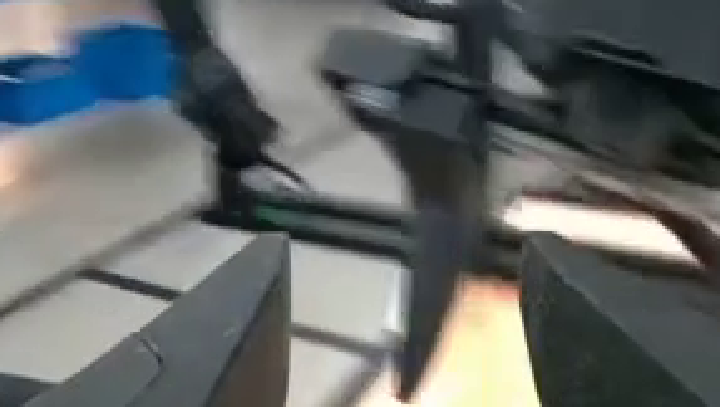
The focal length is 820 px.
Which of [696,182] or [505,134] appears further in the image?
[505,134]

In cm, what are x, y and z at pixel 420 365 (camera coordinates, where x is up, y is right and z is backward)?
(-4.6, 1.7, -24.2)

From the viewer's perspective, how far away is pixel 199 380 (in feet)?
0.219

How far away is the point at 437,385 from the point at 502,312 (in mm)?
115

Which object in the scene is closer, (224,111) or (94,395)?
(94,395)

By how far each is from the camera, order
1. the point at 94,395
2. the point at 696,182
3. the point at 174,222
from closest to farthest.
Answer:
the point at 94,395 < the point at 696,182 < the point at 174,222

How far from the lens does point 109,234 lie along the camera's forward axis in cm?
293.7

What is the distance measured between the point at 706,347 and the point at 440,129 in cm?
16.0

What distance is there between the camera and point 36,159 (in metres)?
3.776

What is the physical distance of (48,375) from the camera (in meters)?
2.085

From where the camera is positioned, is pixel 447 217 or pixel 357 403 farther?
pixel 357 403

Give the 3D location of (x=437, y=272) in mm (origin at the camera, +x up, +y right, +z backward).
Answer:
(-19, 22, -236)

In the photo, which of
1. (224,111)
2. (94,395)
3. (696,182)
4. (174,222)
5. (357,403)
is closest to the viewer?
(94,395)

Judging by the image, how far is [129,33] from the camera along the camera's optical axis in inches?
145.88

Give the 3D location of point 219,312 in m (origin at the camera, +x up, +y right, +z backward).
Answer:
(-0.011, -0.014, -0.081)

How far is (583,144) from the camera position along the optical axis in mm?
223

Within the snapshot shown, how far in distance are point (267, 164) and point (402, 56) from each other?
1.877ft

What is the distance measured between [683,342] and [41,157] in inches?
158.12

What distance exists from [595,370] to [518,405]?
0.466m

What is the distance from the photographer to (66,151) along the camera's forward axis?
3859 mm

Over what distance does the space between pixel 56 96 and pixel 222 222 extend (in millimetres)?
2855

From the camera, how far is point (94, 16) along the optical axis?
3.915 meters

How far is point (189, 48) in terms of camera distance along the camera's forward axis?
2.441 ft
